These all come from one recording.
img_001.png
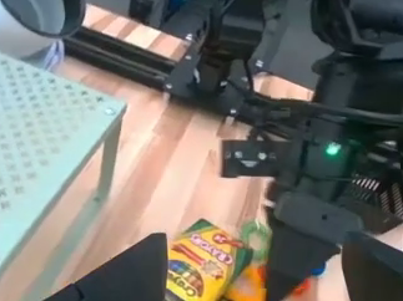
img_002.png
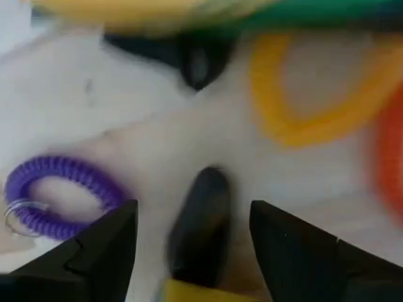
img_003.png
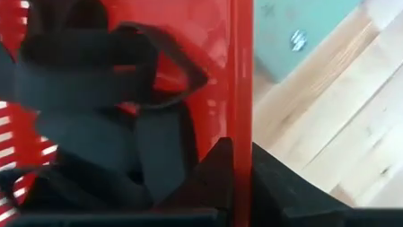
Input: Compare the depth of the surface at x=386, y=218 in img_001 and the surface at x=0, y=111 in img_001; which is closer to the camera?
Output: The surface at x=0, y=111 in img_001
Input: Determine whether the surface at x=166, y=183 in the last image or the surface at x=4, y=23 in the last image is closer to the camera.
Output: The surface at x=166, y=183 in the last image
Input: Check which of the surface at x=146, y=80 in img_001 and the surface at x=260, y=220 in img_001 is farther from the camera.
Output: The surface at x=146, y=80 in img_001
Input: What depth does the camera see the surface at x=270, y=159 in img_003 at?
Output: About 8.5 cm
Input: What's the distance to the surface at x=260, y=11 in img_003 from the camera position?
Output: About 14.3 cm
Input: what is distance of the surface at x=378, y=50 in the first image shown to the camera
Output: About 28.5 cm
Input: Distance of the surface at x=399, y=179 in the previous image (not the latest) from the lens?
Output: About 11.6 cm
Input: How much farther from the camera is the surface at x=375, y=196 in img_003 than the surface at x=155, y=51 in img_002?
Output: 22.5 cm
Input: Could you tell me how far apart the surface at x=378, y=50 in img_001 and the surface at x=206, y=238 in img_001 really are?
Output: About 25.1 cm
